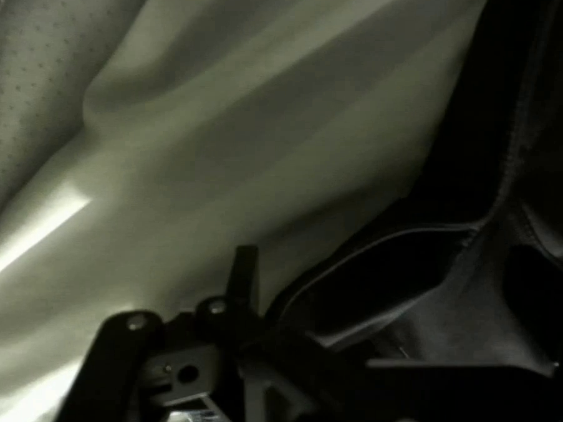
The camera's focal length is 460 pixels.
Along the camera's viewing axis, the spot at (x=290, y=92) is 6.0 in out.
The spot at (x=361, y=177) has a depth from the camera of 6.6 in.
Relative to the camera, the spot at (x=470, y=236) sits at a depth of 6.1 in.
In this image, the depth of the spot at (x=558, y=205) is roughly 6.6 in.
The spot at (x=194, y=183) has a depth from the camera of 6.6 in.
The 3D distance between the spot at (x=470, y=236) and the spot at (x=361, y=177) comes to 1.7 in.
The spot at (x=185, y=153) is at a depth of 6.3 in.
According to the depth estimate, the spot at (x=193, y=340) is 4.4 in from the camera.
